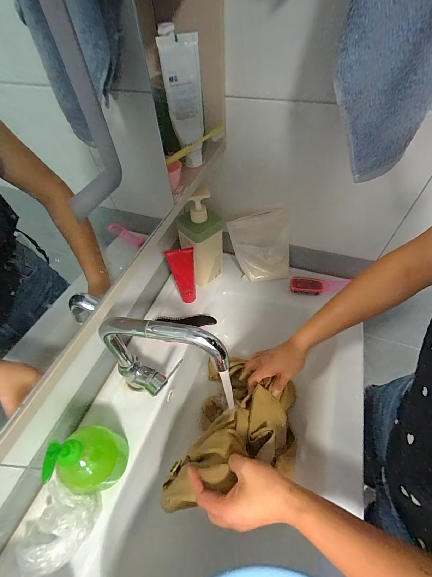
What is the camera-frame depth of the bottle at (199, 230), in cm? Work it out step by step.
Opposite edges: (189, 197), (221, 273)
Physical size across the line of sight ≈ 18.4 cm
Size in the image = sqrt((221 - 189)^2 + (273 - 197)^2) = 82 px
Focal length ≈ 260 px
Distance = focal length * physical size / size in the image = 260 * 18.4 / 82 = 58.3 cm
